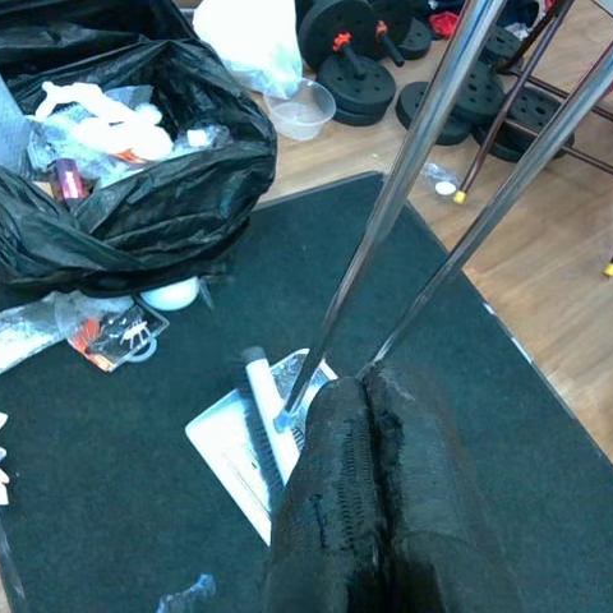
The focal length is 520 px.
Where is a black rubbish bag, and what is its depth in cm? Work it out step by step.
Pixel: (156, 229)
Endpoints: (100, 31), (100, 291)
Size in pixels = 291 - 31 = 260 px
Real size: about 41.4 cm
Distance = focal length * real size / size in pixels = 520 * 41.4 / 260 = 82.8 cm
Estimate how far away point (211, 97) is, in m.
0.865
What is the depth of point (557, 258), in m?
1.205
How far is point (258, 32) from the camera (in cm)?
114.7
